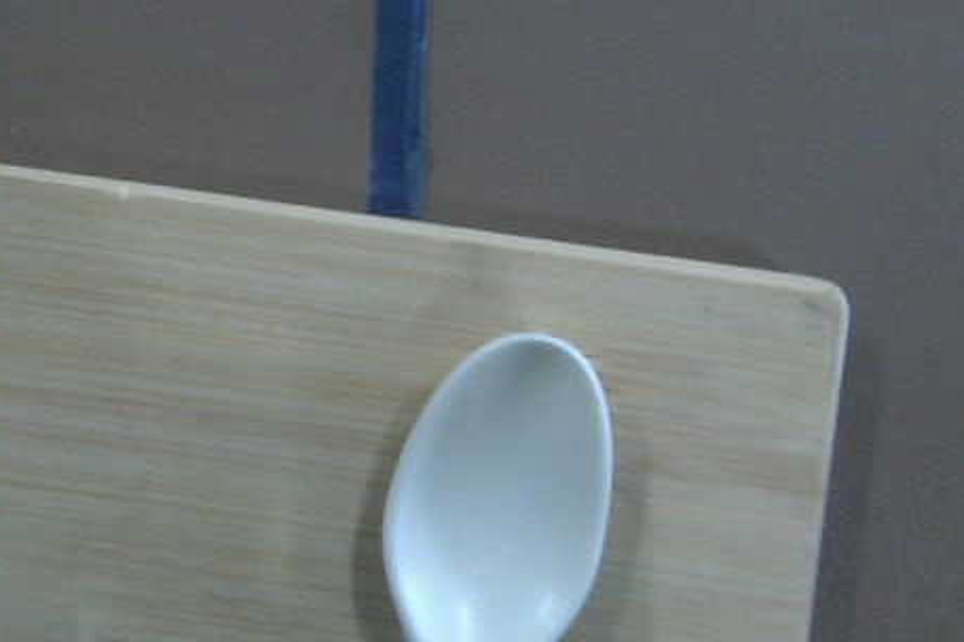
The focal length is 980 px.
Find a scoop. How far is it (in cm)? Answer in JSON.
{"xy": [502, 486], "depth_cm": 15.8}
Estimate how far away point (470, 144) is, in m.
0.182
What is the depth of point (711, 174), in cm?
18.1
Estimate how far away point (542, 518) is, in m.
0.157
